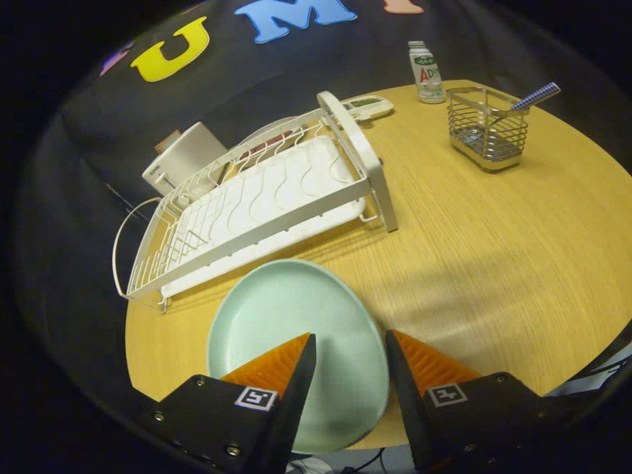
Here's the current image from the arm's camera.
How far does the white dish rack near (262,197) sit from the pale green plate near (289,321), in m? Digits only.
0.234
What distance separates the point at (264,380) from the wooden table near (510,252), in m? Digits only.
0.215
So how far away from us is the white box-like container near (182,159) in this picture, in m? Digits only.
0.398
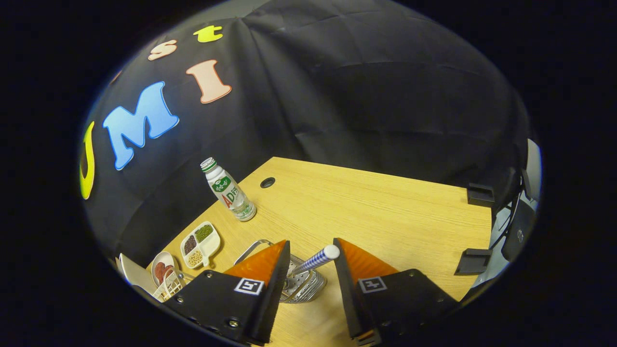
How far does the point at (324,103) sit from the divided dish near (201,244), in m? Digits only.
0.803
What distance separates the worktop near (385,216) from the bottle near (227,190), in m? Digits only.
0.352
So how far away from us is the worktop near (385,216) in this picture, in m? Digits only.
0.289
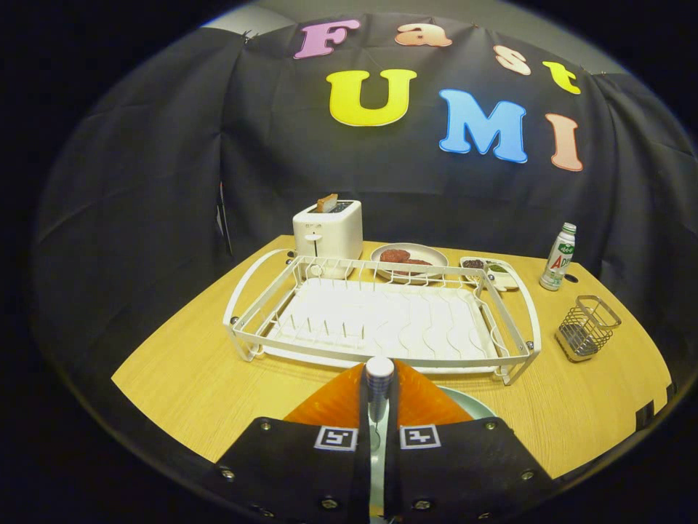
How far does the point at (460,201) sit from the bottle near (558,256), in m? Digits only.
0.436
What distance separates the desk near (201,385) from the point at (584,270), in m? Digits only.
1.147
So how far away from us is the desk near (201,385) in this picture, in m? Digits only.
0.257
